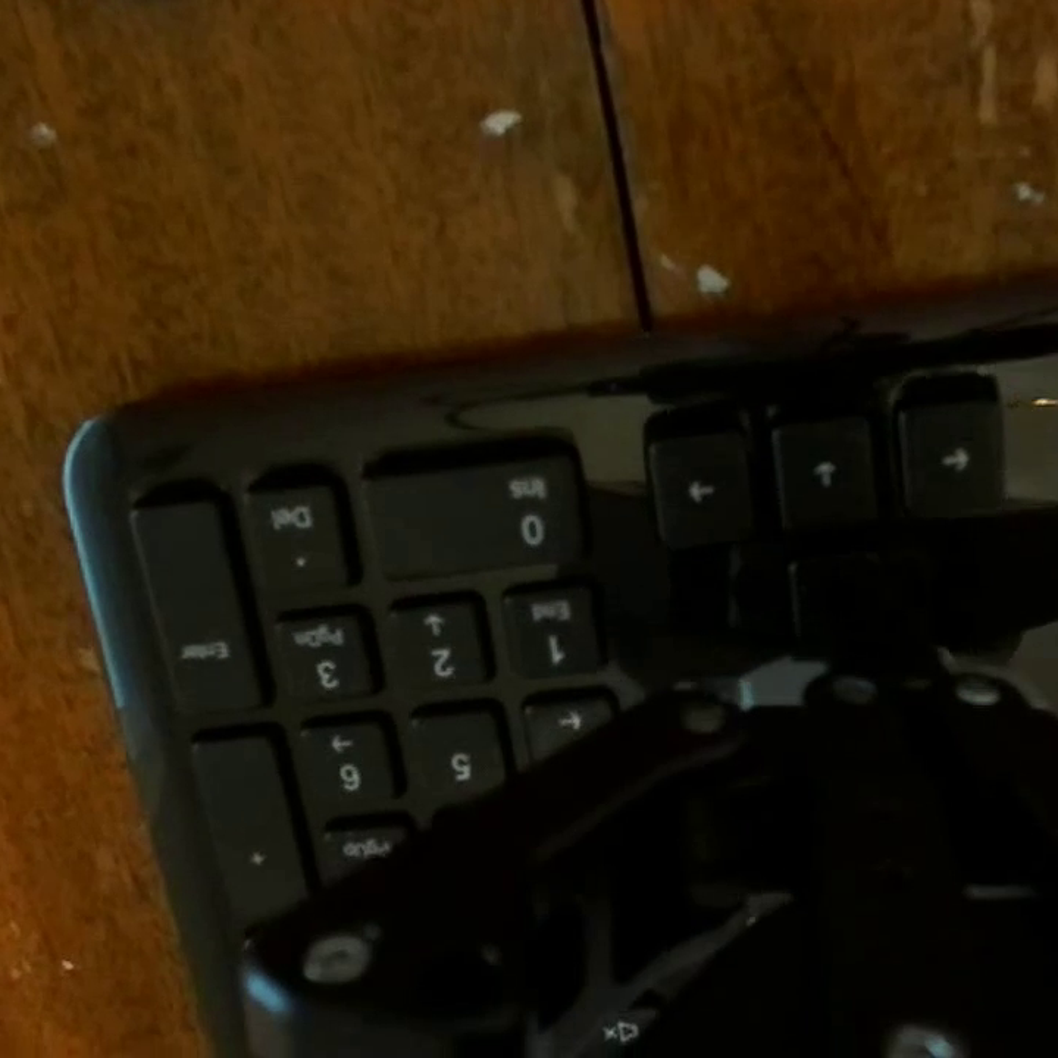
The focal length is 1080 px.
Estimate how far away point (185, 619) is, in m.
0.176
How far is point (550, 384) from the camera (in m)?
0.169
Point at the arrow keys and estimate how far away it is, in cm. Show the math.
Position in the image: (828, 470)
Endpoints: (819, 421), (832, 521)
Apparent span = sqrt((832 - 819)^2 + (521 - 421)^2) = 101 px
True span ≈ 1.6 cm
Distance = focal length * true span / apparent span = 1080 * 1.6 / 101 = 17.1 cm
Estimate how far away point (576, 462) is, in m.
0.166
